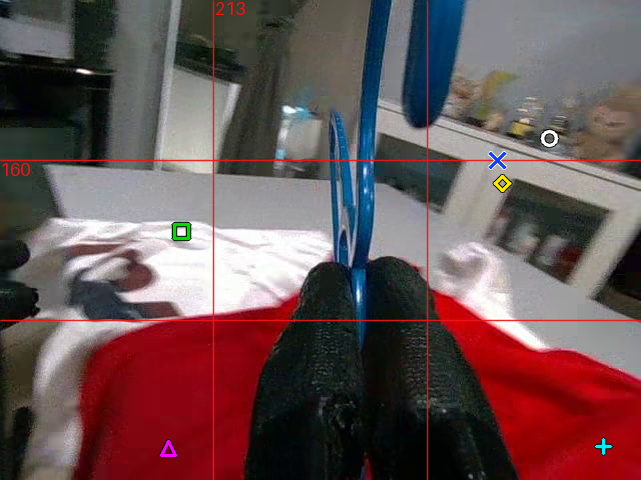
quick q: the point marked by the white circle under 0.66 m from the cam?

No

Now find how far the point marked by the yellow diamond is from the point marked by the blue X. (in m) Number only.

0.063

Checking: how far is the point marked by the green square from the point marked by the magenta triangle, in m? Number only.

0.273

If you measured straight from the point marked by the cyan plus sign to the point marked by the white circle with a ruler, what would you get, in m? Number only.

1.032

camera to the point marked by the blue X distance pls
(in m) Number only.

1.060

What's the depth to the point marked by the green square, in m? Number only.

0.450

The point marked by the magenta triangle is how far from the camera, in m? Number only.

0.214

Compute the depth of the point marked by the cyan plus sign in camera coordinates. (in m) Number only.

0.179

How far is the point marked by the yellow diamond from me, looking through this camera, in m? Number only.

1.073

